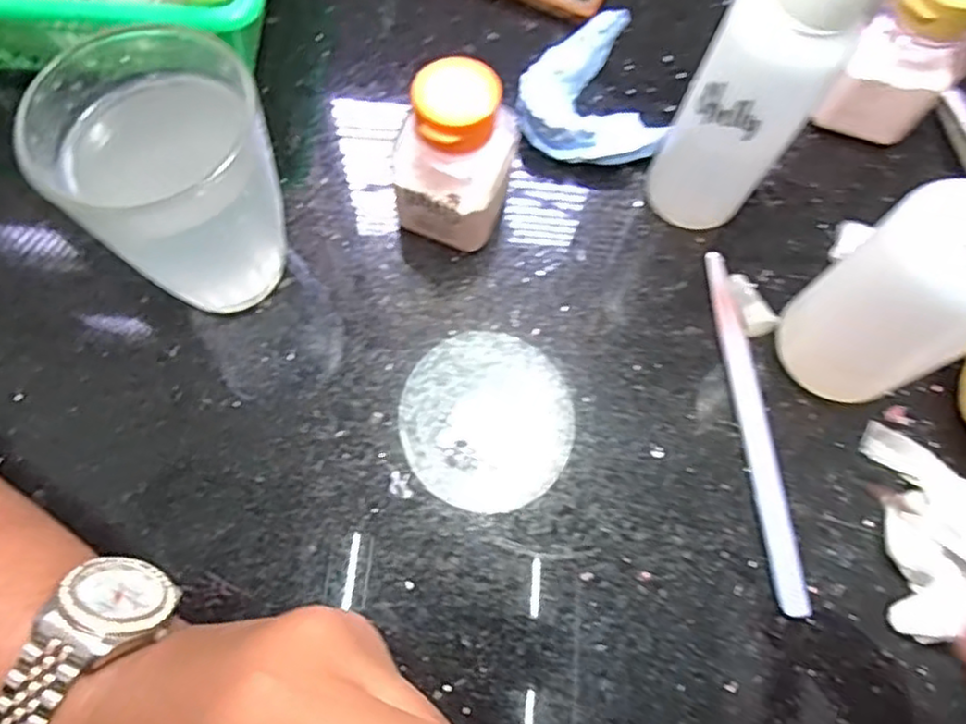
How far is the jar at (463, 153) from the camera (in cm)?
25.8
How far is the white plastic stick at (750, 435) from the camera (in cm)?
25.9
